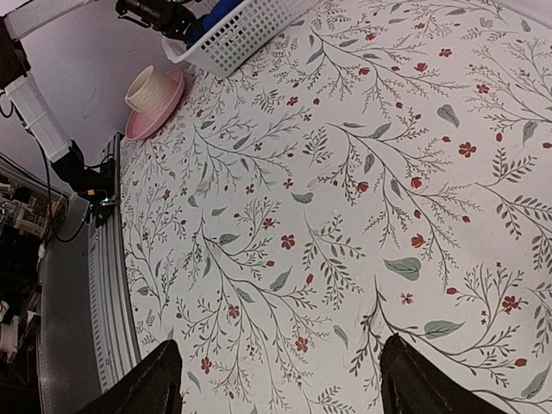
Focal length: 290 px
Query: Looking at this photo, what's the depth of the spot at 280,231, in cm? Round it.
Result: 31 centimetres
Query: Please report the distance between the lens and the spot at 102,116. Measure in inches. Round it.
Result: 27 inches
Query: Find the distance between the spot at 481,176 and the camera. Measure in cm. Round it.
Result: 22 centimetres
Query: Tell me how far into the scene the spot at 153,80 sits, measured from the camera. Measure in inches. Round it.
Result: 21 inches
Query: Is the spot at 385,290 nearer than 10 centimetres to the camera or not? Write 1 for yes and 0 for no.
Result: 0
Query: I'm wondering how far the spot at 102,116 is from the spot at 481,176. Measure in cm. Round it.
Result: 85 centimetres
